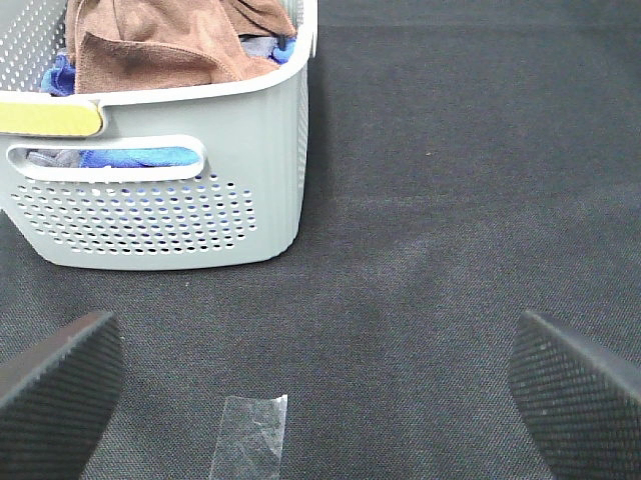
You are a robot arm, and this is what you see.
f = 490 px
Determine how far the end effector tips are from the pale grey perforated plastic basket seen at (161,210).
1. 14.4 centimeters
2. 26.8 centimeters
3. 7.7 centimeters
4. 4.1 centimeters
2. 26.8 centimeters
